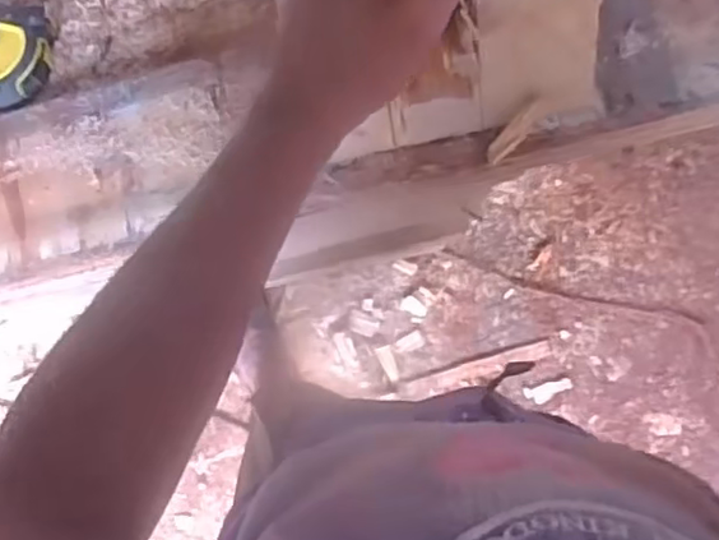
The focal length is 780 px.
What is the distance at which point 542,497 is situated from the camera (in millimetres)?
325

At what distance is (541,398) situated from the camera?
1.29 meters

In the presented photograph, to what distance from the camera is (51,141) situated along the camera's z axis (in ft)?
1.67

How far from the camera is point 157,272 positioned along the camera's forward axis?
0.33 metres

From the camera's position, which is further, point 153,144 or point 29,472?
point 153,144

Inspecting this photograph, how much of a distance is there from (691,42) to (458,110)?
145 millimetres

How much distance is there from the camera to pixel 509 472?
350mm

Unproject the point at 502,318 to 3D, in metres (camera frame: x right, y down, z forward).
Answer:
(0.228, 0.082, 1.308)

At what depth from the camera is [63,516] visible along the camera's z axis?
312mm

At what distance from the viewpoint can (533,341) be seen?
1.30 metres

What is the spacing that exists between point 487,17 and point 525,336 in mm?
910

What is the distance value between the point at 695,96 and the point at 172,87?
0.32m

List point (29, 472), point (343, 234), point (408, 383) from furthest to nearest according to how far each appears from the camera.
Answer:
point (408, 383) → point (343, 234) → point (29, 472)

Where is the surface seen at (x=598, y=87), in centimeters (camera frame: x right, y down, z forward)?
(14.4, -11.1, 50.6)

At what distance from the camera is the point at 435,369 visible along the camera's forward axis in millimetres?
1277

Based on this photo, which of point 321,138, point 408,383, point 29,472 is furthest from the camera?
point 408,383

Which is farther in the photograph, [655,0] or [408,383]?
[408,383]

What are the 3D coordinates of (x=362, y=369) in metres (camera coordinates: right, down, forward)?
(0.000, 0.167, 1.290)

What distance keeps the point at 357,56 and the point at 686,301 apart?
1.14 meters

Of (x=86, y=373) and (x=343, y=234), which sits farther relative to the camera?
(x=343, y=234)

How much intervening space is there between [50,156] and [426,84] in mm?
252

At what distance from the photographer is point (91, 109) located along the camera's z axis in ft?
1.68

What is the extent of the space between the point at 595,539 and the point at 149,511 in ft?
0.62
